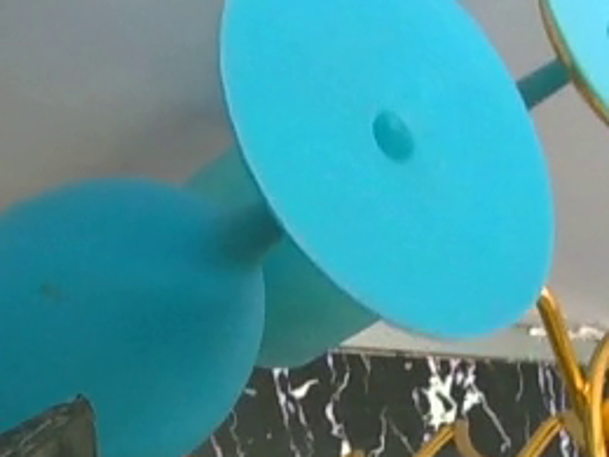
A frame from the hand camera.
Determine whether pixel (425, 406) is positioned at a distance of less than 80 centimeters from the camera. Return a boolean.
True

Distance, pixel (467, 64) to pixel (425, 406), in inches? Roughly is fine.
17 inches.

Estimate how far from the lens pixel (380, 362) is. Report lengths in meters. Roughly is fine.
0.58 meters.

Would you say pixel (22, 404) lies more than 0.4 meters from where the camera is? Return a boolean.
False

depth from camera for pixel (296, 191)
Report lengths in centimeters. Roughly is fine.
13 centimeters.

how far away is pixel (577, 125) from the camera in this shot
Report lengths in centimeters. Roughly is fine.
42 centimeters.

